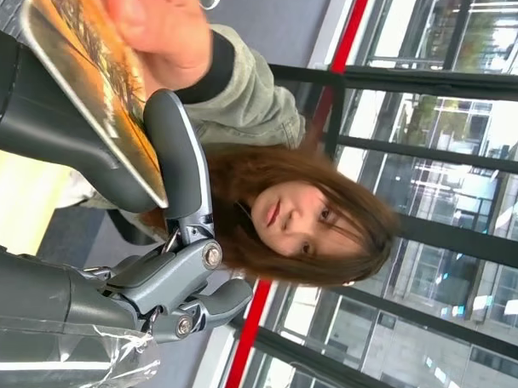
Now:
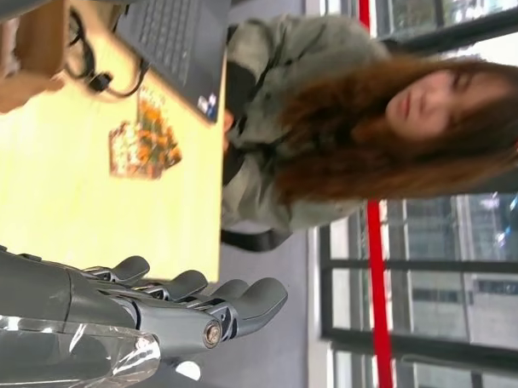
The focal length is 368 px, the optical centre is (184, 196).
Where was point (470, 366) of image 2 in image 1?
[342, 386]
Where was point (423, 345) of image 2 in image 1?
[313, 358]
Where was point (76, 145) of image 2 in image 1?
out of view
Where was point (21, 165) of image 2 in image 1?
out of view
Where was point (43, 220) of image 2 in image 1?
out of view
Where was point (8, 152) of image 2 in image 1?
out of view
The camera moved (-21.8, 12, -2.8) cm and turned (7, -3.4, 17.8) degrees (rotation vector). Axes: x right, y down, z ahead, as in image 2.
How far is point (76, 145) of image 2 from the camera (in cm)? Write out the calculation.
Match in image 1: out of view, so can't triangulate
Estimated depth ≈ 41.0 cm
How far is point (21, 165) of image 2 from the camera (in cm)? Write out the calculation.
Match in image 1: out of view, so can't triangulate
Estimated depth ≈ 35.6 cm
